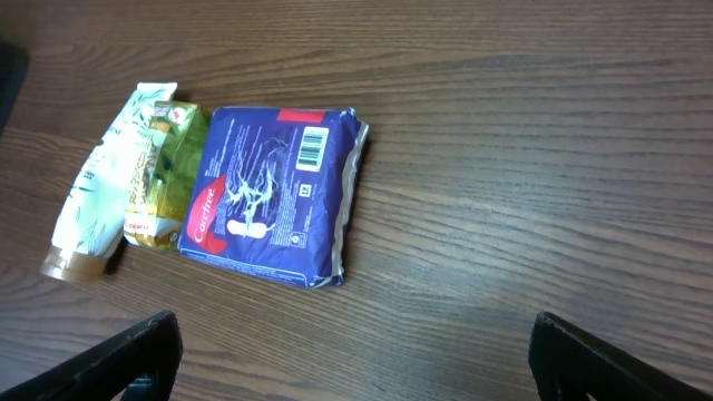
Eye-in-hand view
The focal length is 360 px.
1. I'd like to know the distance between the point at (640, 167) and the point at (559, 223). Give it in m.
0.062 meters
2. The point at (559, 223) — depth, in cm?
24.6 centimeters
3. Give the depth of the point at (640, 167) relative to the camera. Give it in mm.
238 millimeters
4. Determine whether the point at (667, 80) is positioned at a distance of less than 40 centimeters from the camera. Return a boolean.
true
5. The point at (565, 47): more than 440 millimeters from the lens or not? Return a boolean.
false
